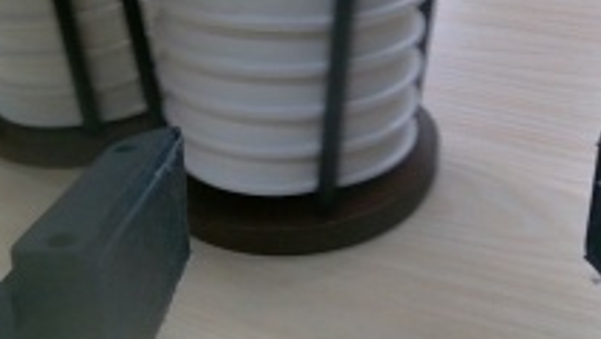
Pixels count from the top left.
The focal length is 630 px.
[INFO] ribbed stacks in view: Yes
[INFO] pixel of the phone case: No phone case in view
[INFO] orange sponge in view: No
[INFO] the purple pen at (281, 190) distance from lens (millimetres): No purple pen in view
